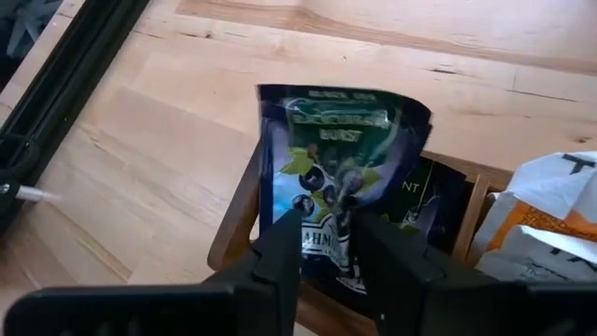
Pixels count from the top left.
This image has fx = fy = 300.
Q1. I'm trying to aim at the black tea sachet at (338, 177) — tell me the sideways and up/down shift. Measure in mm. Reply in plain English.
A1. 2 millimetres to the right and 17 millimetres up to line up with the black tea sachet at (338, 177).

